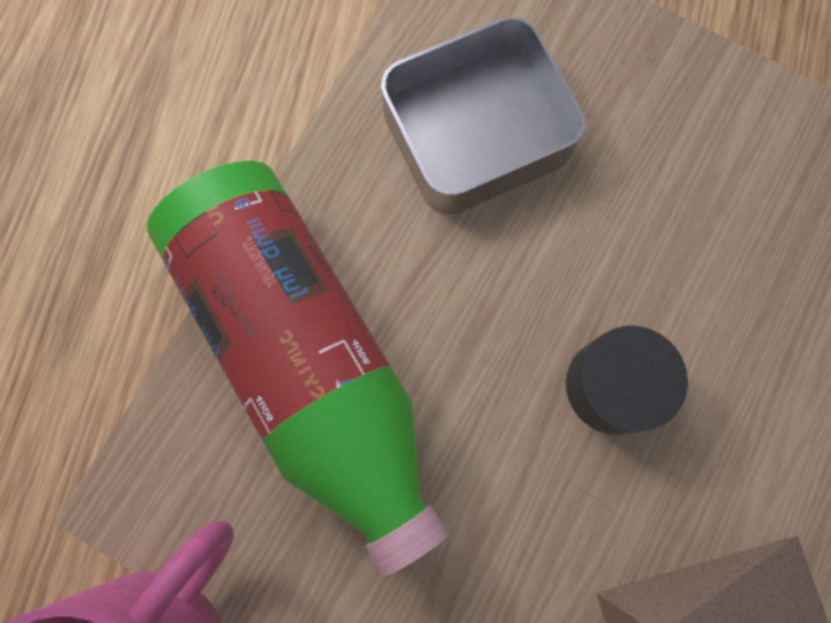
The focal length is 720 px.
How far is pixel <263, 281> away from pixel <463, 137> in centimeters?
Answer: 13.2
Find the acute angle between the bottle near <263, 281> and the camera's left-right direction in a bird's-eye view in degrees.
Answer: 59
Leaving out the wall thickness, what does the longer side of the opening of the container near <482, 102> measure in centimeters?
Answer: 7.5
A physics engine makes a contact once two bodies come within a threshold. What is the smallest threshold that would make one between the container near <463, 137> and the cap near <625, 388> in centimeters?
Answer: 8.2
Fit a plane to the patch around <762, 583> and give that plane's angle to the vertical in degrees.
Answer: 49
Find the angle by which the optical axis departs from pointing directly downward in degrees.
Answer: 12
